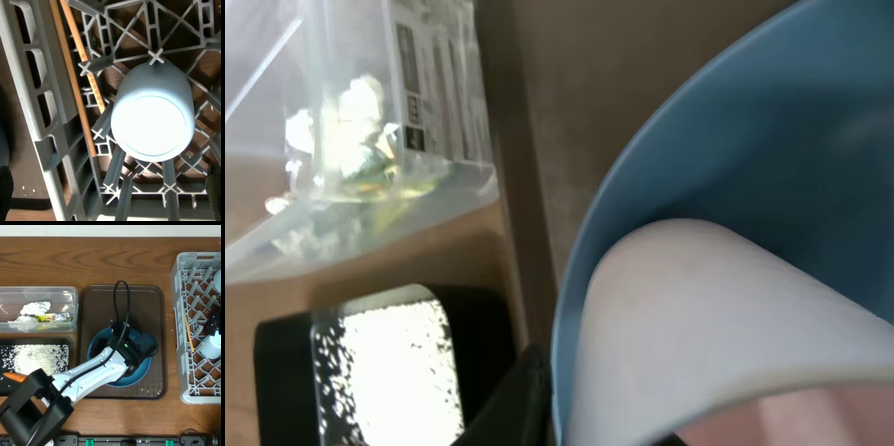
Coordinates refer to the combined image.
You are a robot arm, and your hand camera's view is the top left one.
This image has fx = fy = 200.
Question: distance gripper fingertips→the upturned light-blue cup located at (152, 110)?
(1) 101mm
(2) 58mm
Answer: 2

